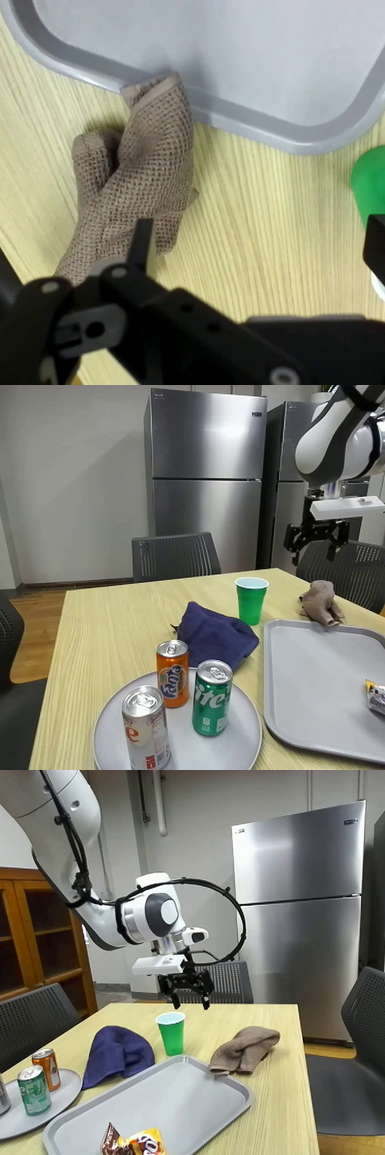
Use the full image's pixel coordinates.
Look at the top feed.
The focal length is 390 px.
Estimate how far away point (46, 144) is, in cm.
36.1
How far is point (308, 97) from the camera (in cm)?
31.8
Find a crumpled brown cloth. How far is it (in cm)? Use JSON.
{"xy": [141, 177], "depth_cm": 28.2}
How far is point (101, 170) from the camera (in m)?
0.325
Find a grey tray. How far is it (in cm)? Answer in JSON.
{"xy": [295, 142], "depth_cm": 32.2}
